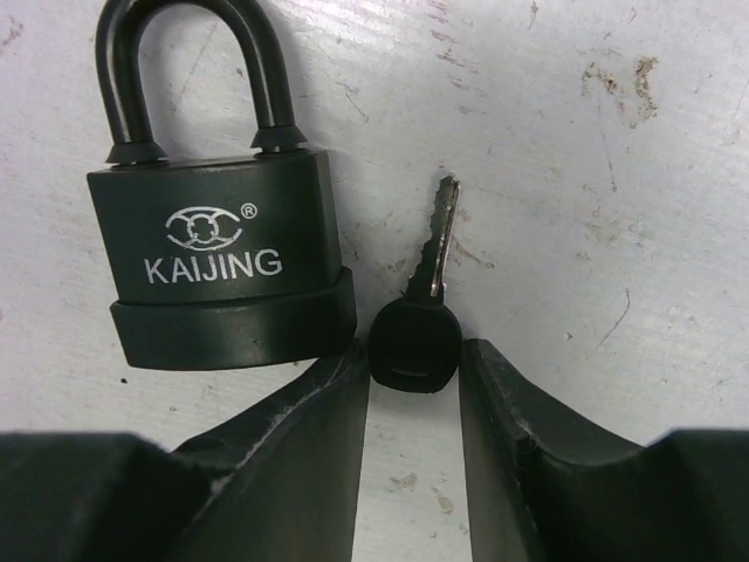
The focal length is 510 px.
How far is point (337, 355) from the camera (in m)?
0.126
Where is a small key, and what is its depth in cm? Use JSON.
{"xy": [413, 340], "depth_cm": 14.3}
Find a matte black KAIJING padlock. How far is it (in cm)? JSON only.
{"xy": [234, 283], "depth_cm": 11.4}
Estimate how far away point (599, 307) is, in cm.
14.5
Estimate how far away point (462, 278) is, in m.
0.142
